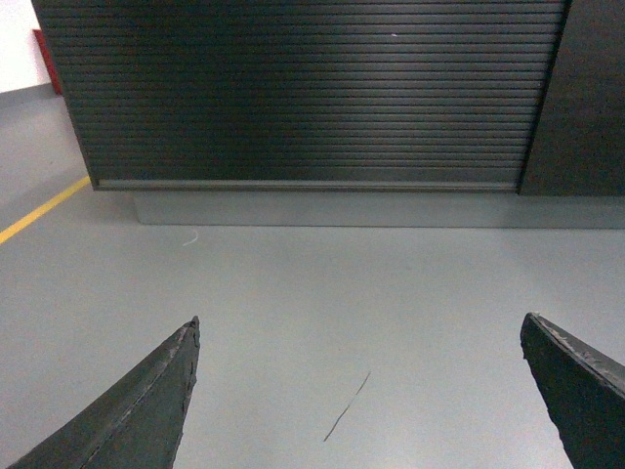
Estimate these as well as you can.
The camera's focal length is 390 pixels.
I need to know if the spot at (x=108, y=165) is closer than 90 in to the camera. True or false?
true

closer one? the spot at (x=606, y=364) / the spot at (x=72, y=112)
spot at (x=606, y=364)

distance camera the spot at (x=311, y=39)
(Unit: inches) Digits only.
37.2

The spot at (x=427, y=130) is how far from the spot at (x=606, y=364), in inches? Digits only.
40.8

